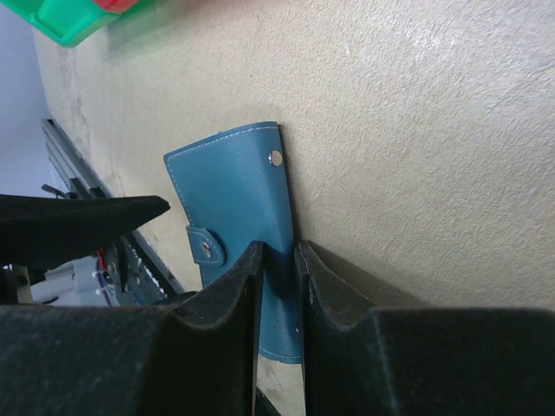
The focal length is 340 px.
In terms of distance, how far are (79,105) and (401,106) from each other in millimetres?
414

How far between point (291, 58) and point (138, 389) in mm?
126

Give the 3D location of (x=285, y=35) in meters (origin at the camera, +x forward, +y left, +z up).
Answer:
(0.130, -0.001, 0.068)

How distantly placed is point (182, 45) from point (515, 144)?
0.571 feet

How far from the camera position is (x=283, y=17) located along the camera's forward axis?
0.129 meters

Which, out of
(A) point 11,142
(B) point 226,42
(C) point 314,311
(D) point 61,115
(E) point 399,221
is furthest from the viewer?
(A) point 11,142

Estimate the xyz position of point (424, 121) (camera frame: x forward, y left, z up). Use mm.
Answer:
(98, -41, 26)

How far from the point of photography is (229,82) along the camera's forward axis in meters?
0.164

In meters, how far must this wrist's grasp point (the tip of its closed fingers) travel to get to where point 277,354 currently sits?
0.052

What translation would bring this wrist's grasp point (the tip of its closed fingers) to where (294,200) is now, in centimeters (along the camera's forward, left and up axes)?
(0.0, -0.6, 2.1)

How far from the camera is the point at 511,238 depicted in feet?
0.289

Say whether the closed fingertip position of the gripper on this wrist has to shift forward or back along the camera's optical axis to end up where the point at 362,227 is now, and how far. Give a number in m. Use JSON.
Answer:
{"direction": "back", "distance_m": 0.025}

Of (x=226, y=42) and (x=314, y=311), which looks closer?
(x=314, y=311)

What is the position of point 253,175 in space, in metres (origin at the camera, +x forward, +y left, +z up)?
(0.140, 0.012, 0.015)

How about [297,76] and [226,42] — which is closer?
[297,76]

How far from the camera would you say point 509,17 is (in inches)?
3.06

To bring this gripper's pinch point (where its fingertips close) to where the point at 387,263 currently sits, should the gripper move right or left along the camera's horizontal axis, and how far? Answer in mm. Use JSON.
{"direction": "right", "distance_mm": 38}

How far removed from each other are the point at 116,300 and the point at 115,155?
249mm

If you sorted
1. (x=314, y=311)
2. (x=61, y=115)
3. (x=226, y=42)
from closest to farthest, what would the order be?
(x=314, y=311) < (x=226, y=42) < (x=61, y=115)

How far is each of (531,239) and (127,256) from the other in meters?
0.374

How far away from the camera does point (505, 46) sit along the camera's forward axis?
80 millimetres

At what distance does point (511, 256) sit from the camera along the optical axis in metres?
0.089

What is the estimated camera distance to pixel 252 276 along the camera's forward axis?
10.3cm

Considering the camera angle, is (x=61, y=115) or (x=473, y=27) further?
(x=61, y=115)

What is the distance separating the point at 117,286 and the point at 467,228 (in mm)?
425

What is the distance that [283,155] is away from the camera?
5.82 inches

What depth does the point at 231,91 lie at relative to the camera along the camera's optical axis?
166mm
